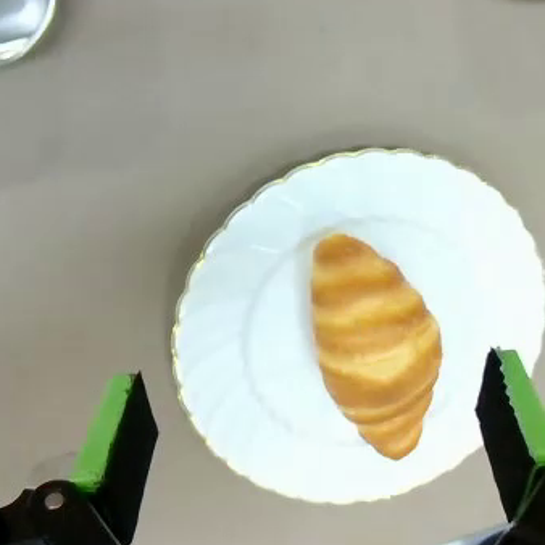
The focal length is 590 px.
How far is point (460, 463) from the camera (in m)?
0.374
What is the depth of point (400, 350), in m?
0.291
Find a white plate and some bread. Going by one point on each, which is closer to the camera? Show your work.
White plate: at (252, 389), depth ≈ 32.7 cm
Bread: at (376, 332), depth ≈ 29.3 cm
Compare the depths: 29.3 < 32.7
Answer: bread
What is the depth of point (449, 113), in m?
0.313
